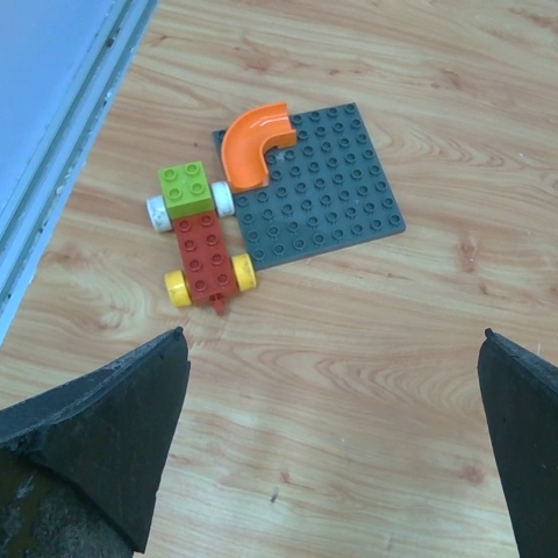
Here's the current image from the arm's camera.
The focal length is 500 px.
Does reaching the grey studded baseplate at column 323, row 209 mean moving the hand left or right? I'd say left.
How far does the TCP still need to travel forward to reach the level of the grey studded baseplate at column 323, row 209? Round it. Around 22 centimetres to go.
